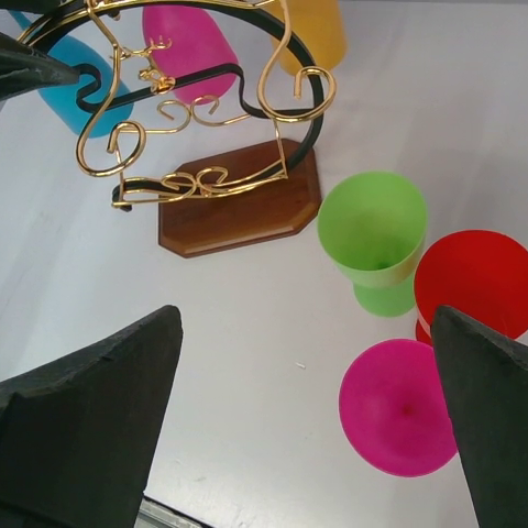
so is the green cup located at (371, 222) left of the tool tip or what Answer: no
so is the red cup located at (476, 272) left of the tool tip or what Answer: no
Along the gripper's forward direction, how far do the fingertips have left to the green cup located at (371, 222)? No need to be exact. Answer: about 18 centimetres
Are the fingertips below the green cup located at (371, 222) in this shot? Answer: yes
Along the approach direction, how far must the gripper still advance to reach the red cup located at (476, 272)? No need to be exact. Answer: about 11 centimetres
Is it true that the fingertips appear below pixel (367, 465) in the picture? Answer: no
